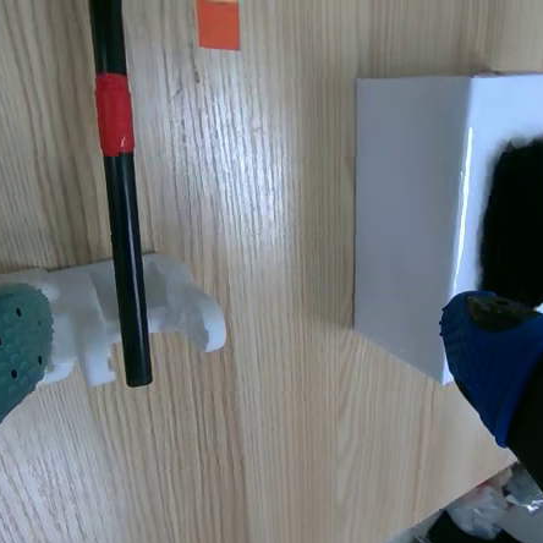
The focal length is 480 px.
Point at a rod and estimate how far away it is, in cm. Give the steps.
Position in the image: (119, 207)
Edges: (106, 194), (135, 192)
Apparent size = sqrt((135 - 106)**2 + (194 - 192)**2) = 29 px
Real size ~ 1.1 cm
Depth = focal length * real size / apparent size = 480 * 1.1 / 29 = 18.2 cm
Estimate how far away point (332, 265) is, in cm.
28.8
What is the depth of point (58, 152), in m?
0.194
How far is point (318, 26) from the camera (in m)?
0.232
